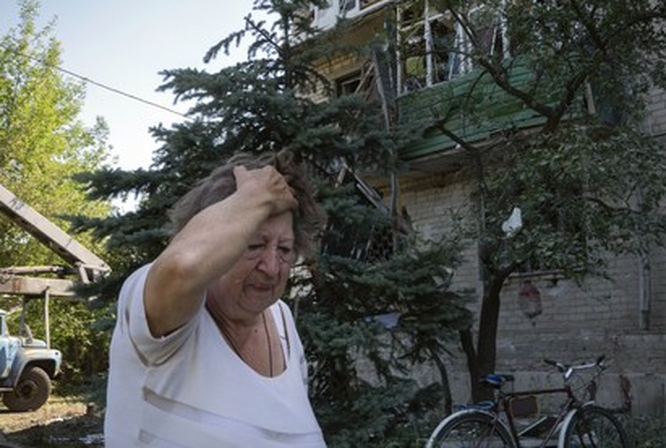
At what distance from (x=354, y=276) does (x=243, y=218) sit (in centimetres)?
521

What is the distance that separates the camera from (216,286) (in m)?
1.64

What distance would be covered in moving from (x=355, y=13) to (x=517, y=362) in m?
7.19

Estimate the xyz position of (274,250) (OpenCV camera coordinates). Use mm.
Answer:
(-125, 58, 1656)

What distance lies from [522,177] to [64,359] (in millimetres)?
19396

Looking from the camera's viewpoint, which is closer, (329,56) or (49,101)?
(329,56)

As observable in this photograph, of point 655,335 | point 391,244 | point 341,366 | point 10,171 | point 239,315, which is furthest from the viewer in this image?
point 10,171

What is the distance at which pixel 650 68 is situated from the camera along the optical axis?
8.58 metres

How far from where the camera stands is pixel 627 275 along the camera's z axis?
34.6ft

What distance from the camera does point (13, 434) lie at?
1154 centimetres

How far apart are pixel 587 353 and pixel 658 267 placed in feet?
5.29

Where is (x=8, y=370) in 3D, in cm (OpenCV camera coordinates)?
(-632, 287, 1526)

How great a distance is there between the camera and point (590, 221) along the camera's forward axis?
6849 millimetres

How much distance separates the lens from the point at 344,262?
6686mm

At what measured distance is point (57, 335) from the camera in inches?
837

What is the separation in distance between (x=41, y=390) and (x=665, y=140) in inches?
500

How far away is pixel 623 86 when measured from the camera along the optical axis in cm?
773

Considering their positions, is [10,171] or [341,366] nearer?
[341,366]

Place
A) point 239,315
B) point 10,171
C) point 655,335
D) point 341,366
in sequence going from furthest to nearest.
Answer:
1. point 10,171
2. point 655,335
3. point 341,366
4. point 239,315

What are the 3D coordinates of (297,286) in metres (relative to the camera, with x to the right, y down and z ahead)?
(-0.33, 0.58, 7.10)

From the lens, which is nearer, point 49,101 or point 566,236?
point 566,236

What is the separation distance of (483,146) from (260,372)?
8814 mm

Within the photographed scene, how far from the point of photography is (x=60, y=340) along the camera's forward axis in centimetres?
2204
